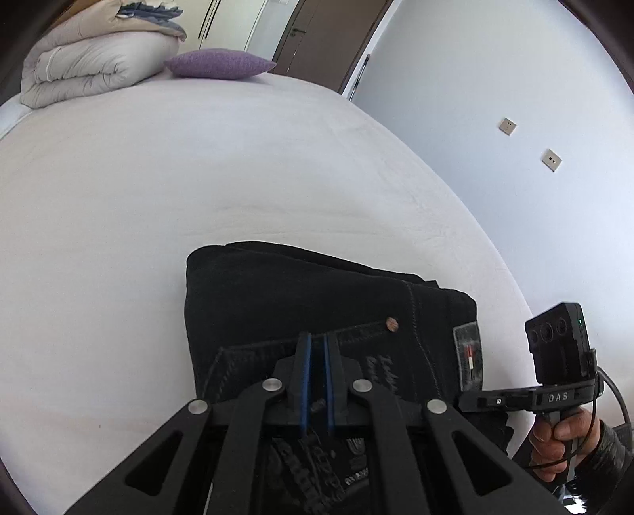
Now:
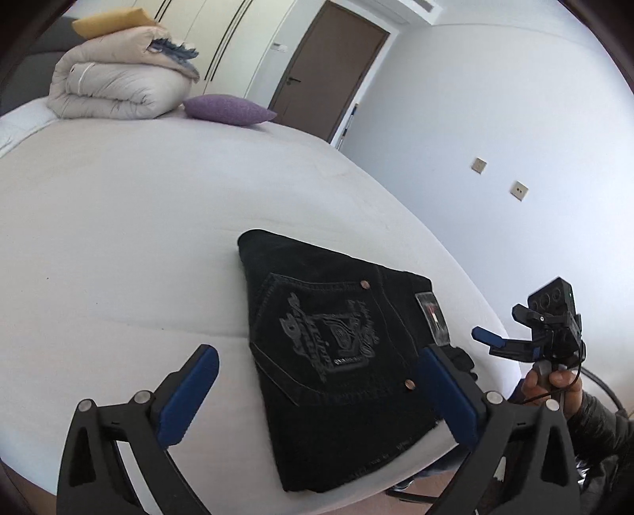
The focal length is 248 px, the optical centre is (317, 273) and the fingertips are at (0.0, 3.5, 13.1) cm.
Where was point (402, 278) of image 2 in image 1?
[440, 302]
